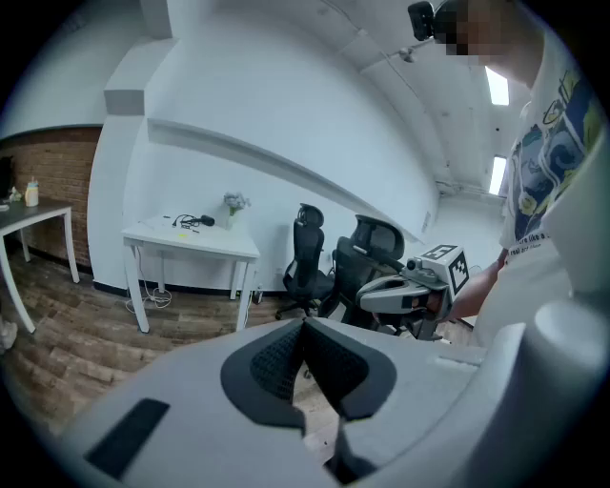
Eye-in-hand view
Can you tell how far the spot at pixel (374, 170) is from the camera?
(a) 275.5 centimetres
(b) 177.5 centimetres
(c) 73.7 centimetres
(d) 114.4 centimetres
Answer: b
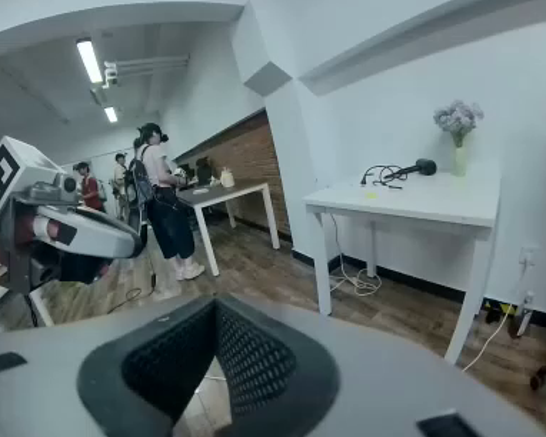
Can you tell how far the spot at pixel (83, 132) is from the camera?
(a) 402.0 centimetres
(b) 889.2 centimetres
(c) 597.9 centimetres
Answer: a
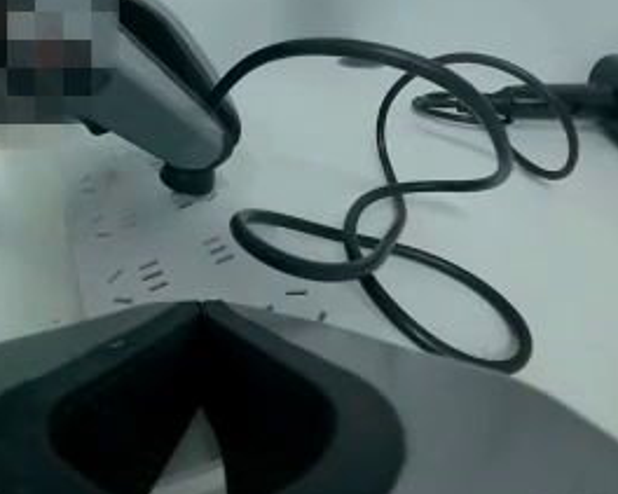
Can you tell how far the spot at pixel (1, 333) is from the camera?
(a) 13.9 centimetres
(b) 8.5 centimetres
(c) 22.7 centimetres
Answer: a
